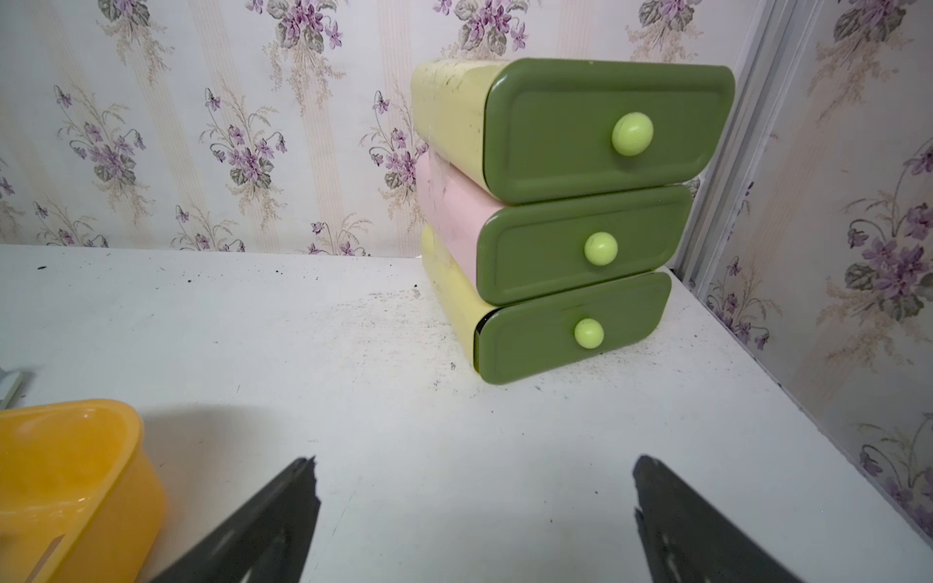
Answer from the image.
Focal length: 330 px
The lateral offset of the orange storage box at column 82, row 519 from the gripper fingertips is 16.5 cm left.
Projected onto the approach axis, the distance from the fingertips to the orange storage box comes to 2.0 cm.
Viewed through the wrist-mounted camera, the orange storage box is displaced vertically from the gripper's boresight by 5.6 cm down.
